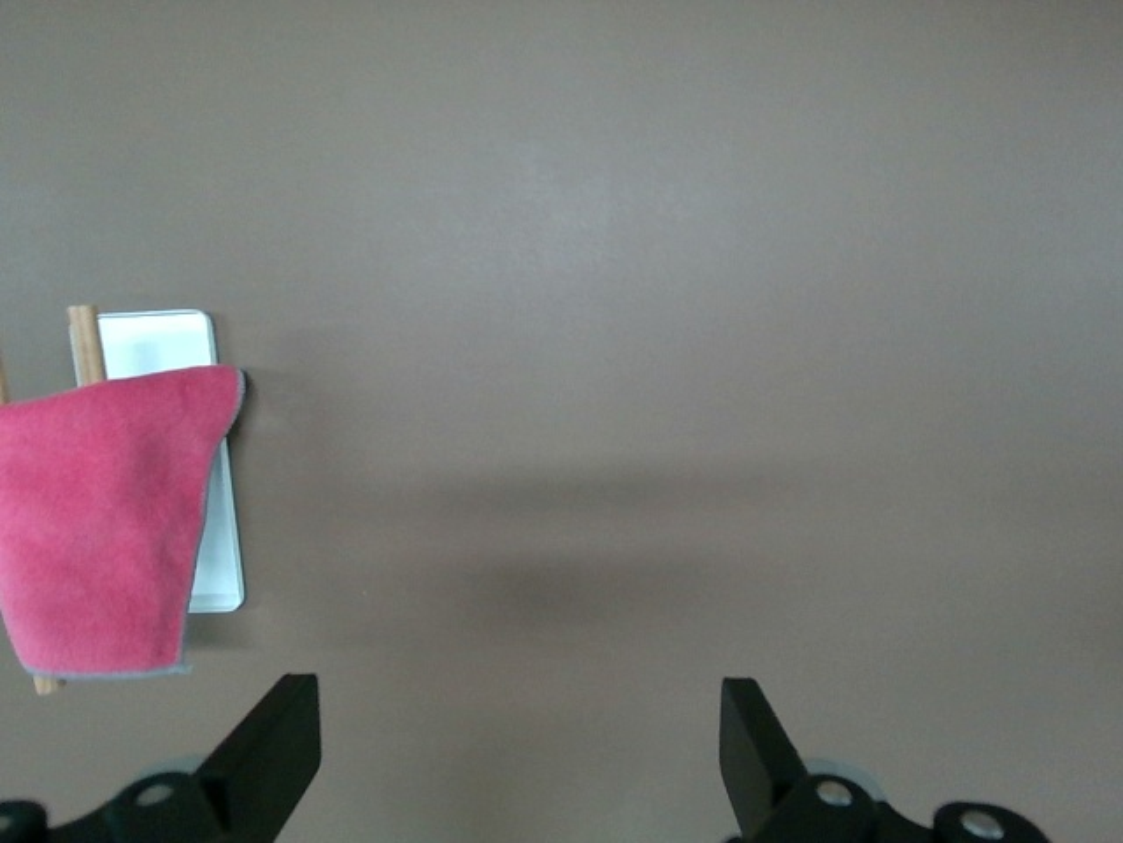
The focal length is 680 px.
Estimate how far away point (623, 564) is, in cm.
54.2
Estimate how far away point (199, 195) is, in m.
0.50
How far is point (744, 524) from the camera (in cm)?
53.5
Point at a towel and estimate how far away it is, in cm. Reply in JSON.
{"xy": [102, 461], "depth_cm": 42.9}
